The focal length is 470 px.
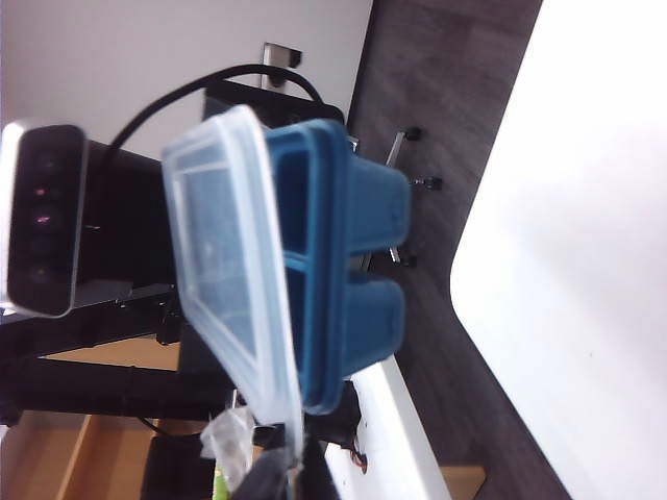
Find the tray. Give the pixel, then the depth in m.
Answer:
(331, 260), 0.102 m

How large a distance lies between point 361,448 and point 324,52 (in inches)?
100.75

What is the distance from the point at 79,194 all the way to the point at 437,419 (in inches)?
66.64

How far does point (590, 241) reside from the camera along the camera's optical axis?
1.088 feet

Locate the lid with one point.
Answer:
(224, 261)

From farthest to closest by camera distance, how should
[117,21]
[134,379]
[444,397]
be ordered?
[117,21] > [444,397] > [134,379]

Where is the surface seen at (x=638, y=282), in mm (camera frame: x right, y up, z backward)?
(183, -21, -292)

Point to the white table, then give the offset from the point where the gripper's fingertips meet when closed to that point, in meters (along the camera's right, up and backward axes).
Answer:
(584, 261), offset (0.181, 0.028, -0.240)

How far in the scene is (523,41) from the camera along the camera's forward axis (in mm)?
1444

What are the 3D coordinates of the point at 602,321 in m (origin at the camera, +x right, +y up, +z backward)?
(0.174, -0.048, -0.315)

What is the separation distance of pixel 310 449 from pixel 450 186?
175.1 cm

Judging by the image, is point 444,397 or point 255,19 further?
point 255,19

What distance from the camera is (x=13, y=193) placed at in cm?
15.8

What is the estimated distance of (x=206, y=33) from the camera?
249.2 centimetres

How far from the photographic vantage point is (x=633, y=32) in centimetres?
31.1

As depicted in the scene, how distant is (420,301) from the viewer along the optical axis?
74.66 inches

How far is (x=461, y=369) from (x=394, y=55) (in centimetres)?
168.6

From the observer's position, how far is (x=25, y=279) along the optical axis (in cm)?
16.5

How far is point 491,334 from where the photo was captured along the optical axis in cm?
43.6

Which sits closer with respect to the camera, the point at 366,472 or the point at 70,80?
the point at 366,472
